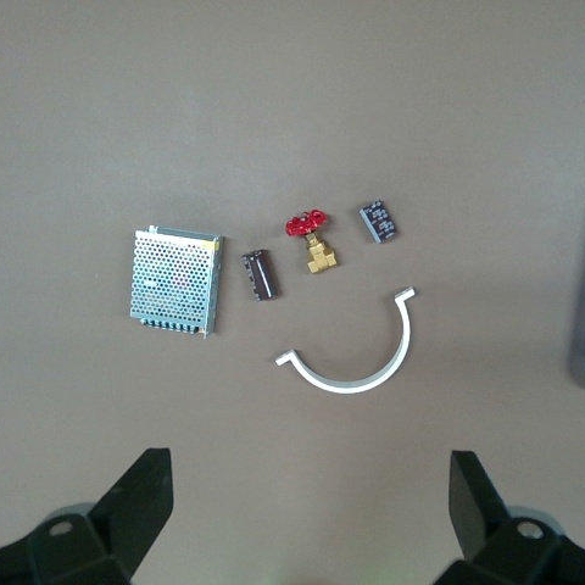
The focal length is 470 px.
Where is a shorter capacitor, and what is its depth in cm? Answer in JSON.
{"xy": [256, 261], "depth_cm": 59.1}
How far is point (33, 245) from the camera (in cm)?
62.1
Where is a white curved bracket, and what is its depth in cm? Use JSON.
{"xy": [373, 380], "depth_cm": 61.4}
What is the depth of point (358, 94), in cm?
57.7
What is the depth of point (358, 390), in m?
0.615
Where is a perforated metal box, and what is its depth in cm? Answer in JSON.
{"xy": [174, 261], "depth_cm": 58.0}
